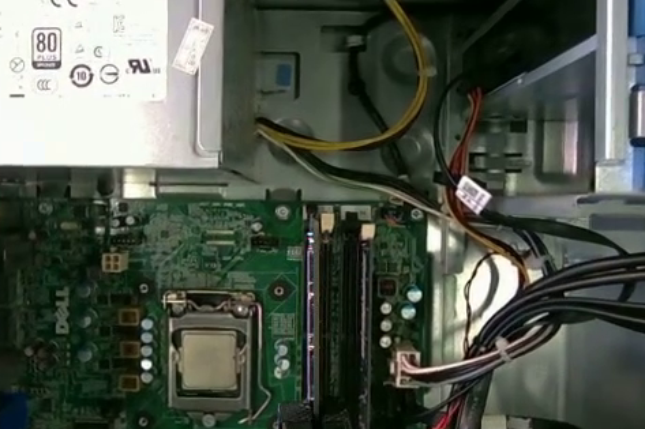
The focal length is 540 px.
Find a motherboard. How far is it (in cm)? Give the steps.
Position in the image: (171, 319)
Edges: (18, 348), (396, 348)
Size in the image = 396 - 18 = 378 px
True size ~ 20.8 cm
Depth = focal length * true size / size in the image = 540 * 20.8 / 378 = 29.7 cm
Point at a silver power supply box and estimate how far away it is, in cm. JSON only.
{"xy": [34, 26], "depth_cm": 15.6}
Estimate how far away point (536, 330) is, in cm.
23.0
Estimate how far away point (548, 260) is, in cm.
24.8
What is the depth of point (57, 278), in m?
0.300
